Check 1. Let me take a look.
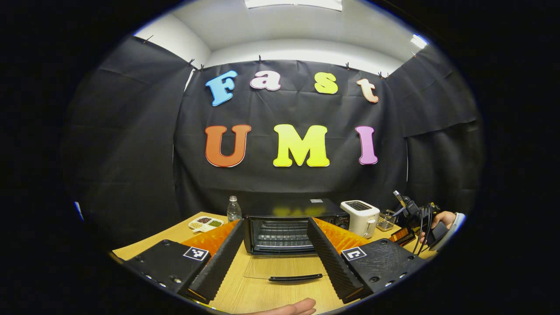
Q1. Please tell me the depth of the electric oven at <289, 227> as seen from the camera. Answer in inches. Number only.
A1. 21.9

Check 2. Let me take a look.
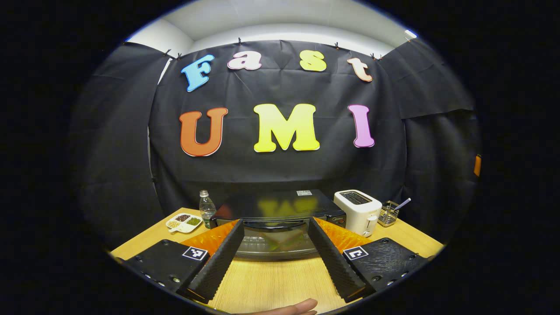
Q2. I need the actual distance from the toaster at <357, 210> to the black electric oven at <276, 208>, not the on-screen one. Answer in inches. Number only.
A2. 10.3

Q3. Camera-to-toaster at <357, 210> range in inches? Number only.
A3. 14.4

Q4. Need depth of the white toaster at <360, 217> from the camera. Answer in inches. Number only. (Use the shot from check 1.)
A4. 17.1

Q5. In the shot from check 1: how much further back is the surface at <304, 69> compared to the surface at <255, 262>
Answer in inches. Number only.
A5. 22.1

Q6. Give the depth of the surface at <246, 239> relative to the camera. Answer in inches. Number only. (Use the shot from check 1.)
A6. 14.7

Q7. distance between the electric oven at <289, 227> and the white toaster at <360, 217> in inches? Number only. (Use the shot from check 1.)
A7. 12.4

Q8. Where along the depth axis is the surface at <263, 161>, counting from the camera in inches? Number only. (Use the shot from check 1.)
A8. 33.6

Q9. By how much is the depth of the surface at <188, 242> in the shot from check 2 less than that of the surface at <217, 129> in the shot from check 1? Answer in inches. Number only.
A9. 30.6

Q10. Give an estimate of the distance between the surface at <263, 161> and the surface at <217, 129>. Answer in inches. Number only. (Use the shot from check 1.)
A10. 15.8

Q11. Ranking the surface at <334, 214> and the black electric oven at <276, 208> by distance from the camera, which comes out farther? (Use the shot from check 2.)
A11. black electric oven at <276, 208>

